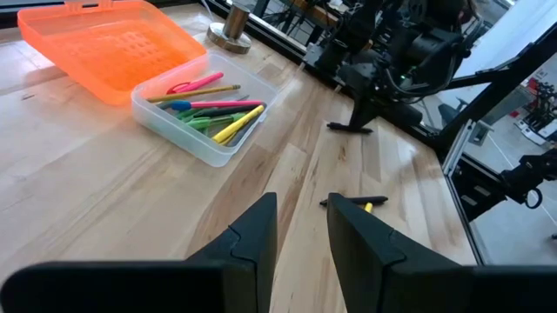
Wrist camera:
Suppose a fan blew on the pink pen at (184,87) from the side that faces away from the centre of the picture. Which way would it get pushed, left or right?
right
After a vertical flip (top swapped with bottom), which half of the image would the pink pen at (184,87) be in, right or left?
left
